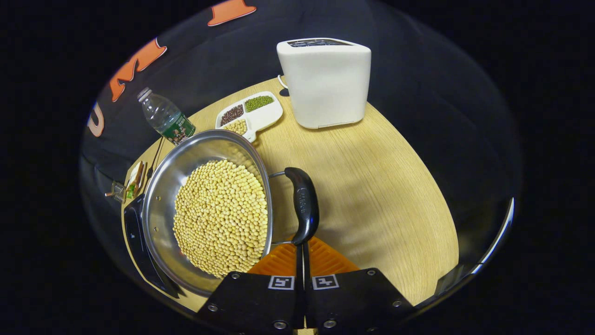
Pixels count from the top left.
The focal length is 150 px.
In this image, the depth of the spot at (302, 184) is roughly 11.3 centimetres.
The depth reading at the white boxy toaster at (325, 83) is 13.5 centimetres.
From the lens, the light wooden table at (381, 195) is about 15.5 centimetres away.
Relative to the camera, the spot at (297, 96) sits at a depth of 15.9 centimetres.
